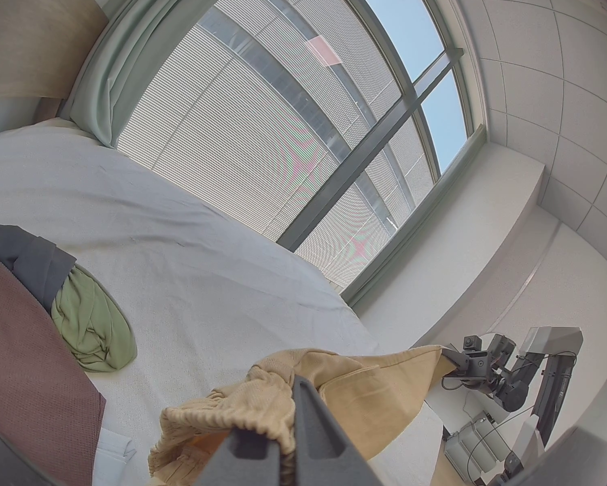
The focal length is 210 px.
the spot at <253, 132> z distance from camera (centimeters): 112.8
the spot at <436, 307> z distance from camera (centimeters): 177.5
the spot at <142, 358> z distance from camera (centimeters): 20.6
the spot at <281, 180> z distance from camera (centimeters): 139.4
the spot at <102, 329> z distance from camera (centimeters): 16.8
